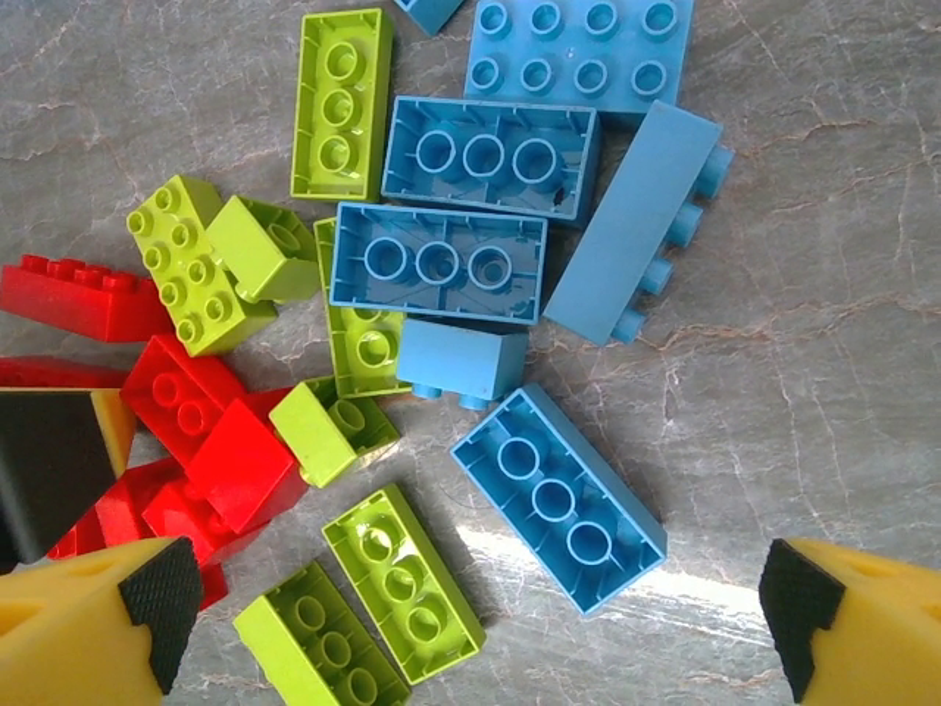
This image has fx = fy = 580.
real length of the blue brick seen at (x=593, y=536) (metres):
0.063
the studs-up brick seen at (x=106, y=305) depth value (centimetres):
21.8
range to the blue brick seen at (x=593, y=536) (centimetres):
17.2
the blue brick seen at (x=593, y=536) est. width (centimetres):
3.4
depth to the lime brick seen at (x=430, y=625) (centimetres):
20.3
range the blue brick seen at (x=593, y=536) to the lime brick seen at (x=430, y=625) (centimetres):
7.4
